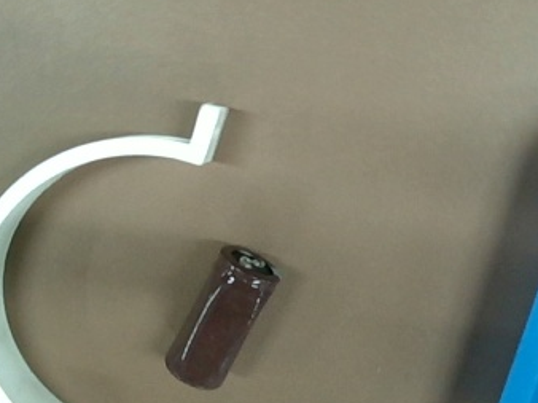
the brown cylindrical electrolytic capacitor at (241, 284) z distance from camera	26.8 cm
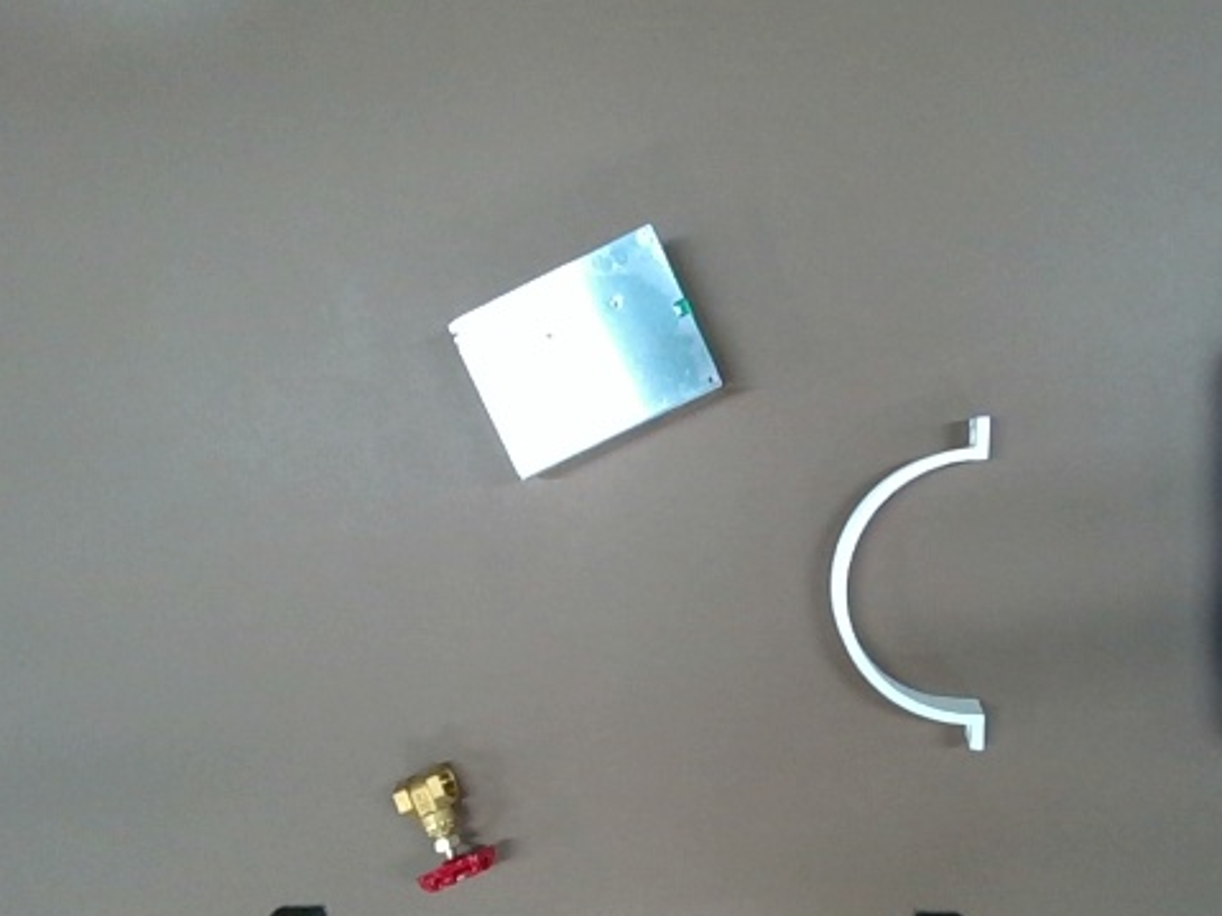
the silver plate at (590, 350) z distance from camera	56.4 cm
